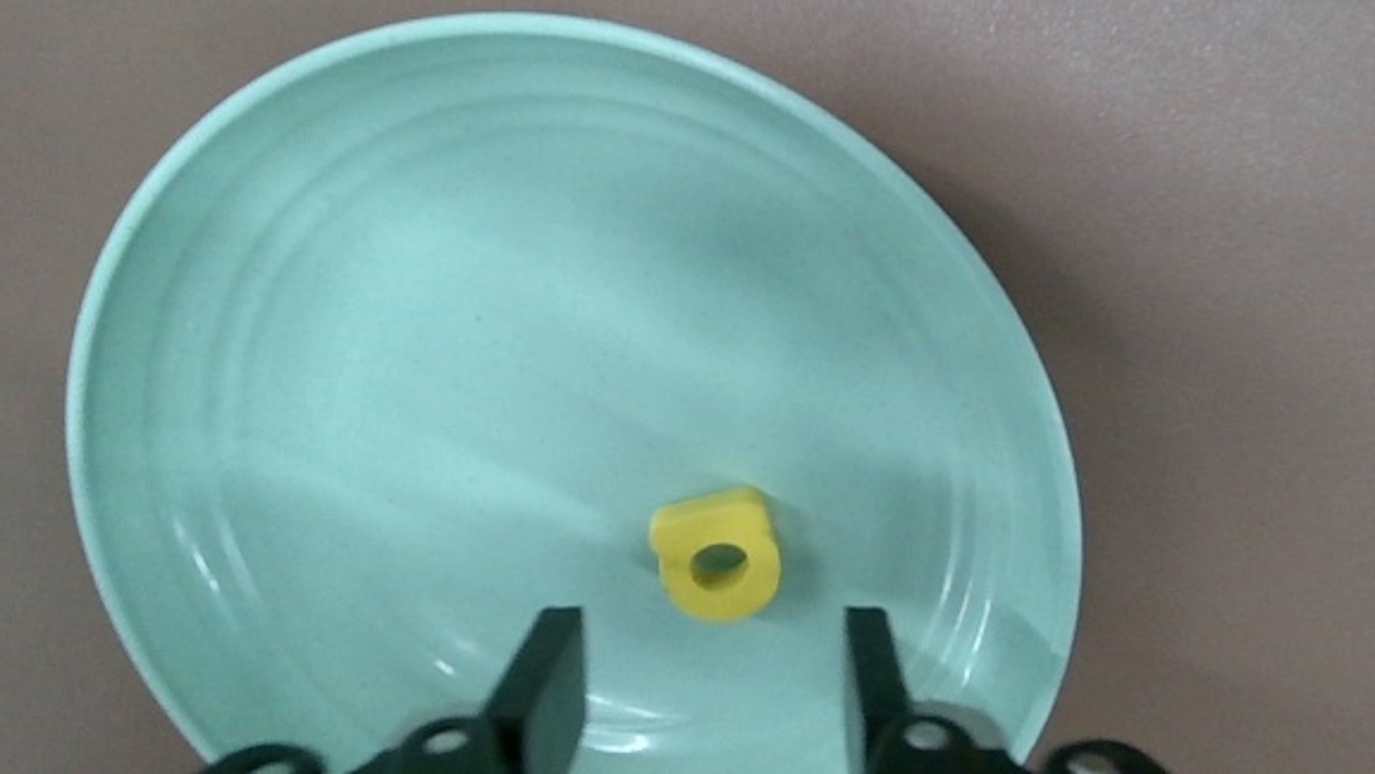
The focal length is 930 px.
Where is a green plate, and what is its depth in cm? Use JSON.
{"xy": [359, 345], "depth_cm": 18.9}
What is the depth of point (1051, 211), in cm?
17.1
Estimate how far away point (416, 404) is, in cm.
19.2
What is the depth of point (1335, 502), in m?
0.179
